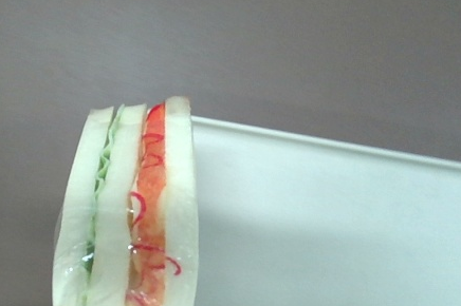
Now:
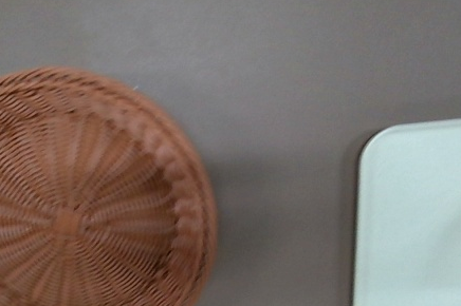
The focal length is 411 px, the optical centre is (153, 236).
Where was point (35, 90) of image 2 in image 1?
out of view
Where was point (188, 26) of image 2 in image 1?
out of view
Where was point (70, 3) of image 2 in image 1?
out of view
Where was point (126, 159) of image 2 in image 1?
out of view
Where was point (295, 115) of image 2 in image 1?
[29, 64]
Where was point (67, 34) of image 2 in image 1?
out of view
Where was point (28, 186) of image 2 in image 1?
out of view
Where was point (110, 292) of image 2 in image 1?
out of view
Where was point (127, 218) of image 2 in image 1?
out of view
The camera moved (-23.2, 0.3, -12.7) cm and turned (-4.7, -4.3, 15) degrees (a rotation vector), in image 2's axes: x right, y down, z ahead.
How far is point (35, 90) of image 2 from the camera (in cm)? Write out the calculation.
Match in image 1: out of view, so can't triangulate
Depth by eye: about 35.3 cm
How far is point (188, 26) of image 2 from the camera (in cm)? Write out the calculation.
Match in image 1: out of view, so can't triangulate
Depth by eye: about 37.8 cm
